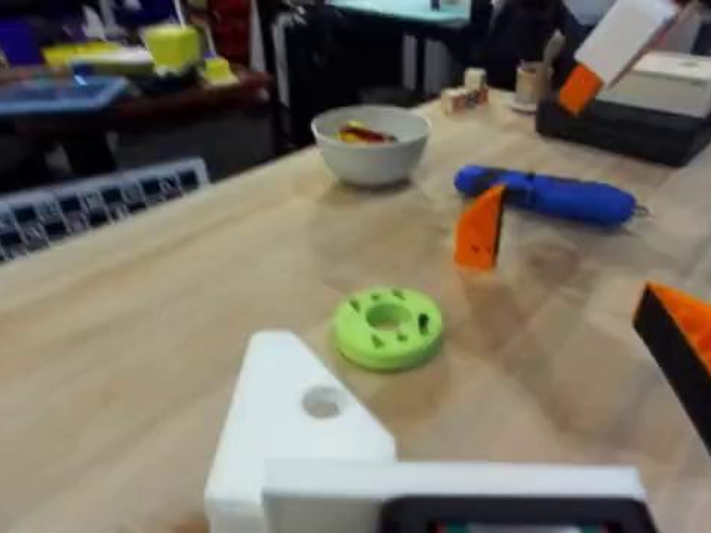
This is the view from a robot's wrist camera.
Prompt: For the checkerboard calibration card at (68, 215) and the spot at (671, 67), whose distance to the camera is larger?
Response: Probably the checkerboard calibration card at (68, 215).

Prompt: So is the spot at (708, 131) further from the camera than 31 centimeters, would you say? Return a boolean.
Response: true

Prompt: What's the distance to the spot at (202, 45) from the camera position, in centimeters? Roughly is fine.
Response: It's 167 centimeters away.

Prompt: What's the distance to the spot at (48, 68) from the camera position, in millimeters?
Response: Somewhere near 1611 millimeters.

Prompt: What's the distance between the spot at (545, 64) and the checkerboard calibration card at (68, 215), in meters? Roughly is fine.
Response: It comes to 1.17 meters.

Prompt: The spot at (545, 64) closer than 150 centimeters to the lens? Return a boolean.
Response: true

